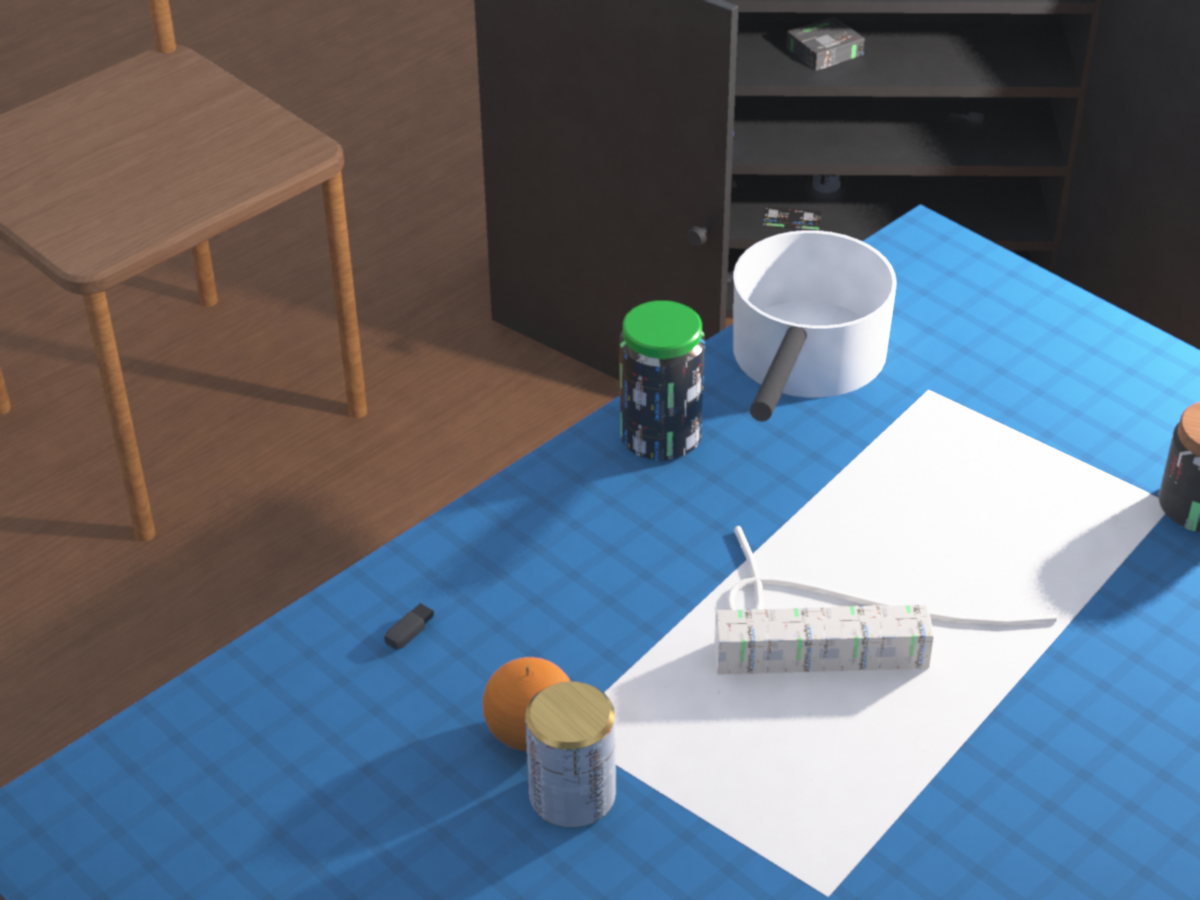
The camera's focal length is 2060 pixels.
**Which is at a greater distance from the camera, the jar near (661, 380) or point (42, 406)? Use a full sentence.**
Ranking the jar near (661, 380) and point (42, 406) by depth, the farther comes out as point (42, 406).

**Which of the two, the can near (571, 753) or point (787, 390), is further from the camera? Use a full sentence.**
Between the can near (571, 753) and point (787, 390), the one lying at greater depth is point (787, 390).

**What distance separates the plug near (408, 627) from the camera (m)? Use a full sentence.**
Seen from the camera, the plug near (408, 627) lies at a depth of 1.91 m.

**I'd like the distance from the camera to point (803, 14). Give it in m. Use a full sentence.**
The depth at point (803, 14) is 3.09 m.

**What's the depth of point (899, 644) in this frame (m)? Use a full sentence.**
The distance between the camera and point (899, 644) comes out to 1.86 m.

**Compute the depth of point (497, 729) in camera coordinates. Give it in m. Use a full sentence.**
The z-distance from the camera to point (497, 729) is 1.78 m.

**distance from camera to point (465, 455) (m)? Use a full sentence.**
Measured from the camera, point (465, 455) is 3.01 m away.

